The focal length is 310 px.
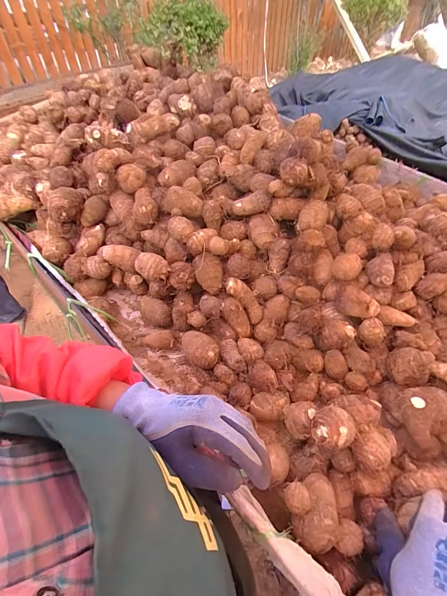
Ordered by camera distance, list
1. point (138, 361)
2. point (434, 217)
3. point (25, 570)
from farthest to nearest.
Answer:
point (434, 217) → point (138, 361) → point (25, 570)

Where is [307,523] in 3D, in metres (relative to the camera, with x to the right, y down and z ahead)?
(0.091, 0.245, 0.336)

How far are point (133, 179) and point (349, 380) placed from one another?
507 mm

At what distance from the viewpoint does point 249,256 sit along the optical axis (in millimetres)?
577

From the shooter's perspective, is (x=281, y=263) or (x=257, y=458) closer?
(x=257, y=458)

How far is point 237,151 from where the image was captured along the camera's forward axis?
0.618m

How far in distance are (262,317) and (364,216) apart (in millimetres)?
244

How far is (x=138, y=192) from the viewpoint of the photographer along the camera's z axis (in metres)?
0.578

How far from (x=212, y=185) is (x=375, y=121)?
176.7cm

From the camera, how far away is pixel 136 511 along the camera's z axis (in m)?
0.192

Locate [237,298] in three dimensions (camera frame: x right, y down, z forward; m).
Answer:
(0.025, 0.000, 0.540)

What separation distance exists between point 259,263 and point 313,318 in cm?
14.7

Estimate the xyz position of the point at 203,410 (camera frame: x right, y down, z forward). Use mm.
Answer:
(-19, 109, 297)

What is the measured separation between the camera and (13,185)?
2.001 ft

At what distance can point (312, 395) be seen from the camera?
46.9 cm

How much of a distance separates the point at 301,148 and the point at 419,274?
28.8 centimetres

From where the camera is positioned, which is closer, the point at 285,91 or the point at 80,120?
the point at 80,120

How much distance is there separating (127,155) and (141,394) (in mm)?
439

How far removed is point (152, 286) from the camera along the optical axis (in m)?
0.549

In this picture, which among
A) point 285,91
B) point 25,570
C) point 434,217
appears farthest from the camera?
point 285,91

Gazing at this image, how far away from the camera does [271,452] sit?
1.281 ft

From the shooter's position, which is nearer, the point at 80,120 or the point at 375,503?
the point at 375,503

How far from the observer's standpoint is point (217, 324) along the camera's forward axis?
0.547 meters
